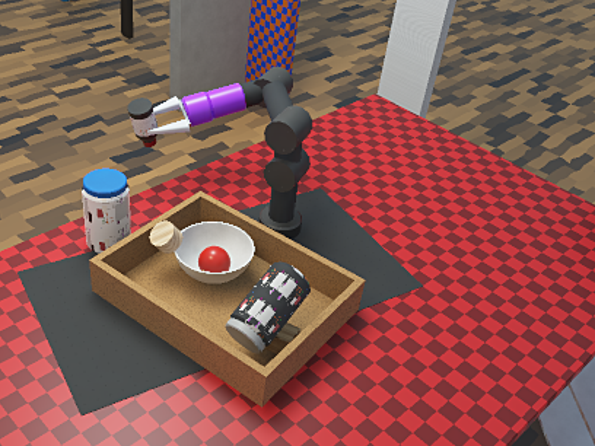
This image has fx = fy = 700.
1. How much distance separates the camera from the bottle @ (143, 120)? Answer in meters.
1.45 metres
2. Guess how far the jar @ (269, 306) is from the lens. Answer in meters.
1.13 metres
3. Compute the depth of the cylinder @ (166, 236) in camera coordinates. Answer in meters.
1.28 metres
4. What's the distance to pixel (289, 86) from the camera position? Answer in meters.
1.55 metres
